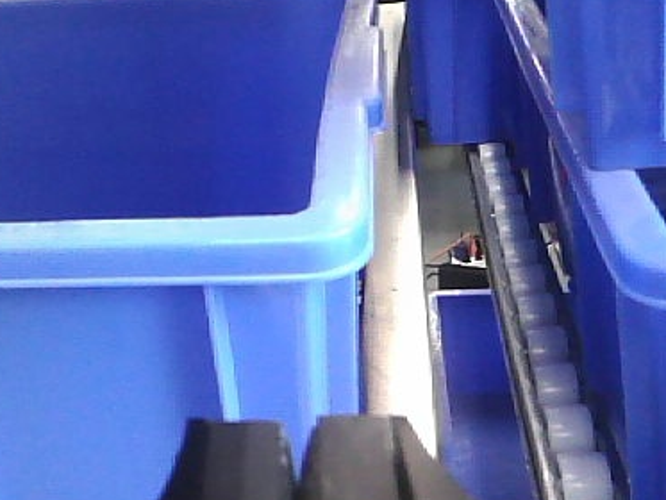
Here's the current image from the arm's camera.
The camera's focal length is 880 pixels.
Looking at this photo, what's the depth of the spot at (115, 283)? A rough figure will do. about 0.25 m
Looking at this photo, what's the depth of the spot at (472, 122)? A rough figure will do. about 0.80 m
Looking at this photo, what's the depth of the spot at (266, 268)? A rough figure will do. about 0.26 m
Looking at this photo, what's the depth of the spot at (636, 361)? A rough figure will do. about 0.31 m
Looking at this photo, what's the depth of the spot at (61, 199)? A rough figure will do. about 0.61 m
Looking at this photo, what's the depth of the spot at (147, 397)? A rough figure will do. about 0.28 m
